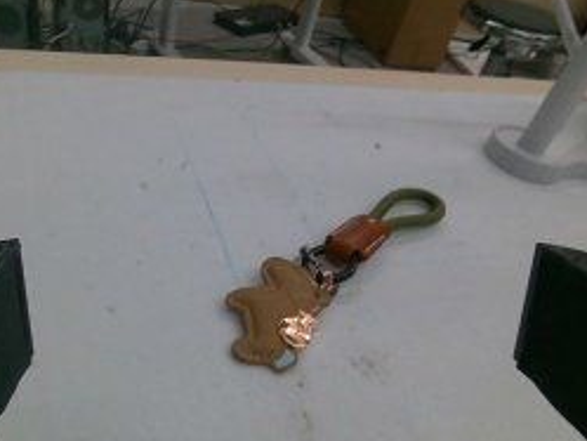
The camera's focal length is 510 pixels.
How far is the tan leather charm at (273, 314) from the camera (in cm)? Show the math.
Physical span ≈ 3.8 cm
Opposite edges: (234, 292), (310, 335)
Span in the image = √((310 − 234)² + (335 − 292)²) = 87 px
Depth = focal length × physical span / span in the image = 510 × 3.8 / 87 = 22.3 cm
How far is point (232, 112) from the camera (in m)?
0.367
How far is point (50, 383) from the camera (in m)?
0.190
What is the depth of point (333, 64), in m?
2.201
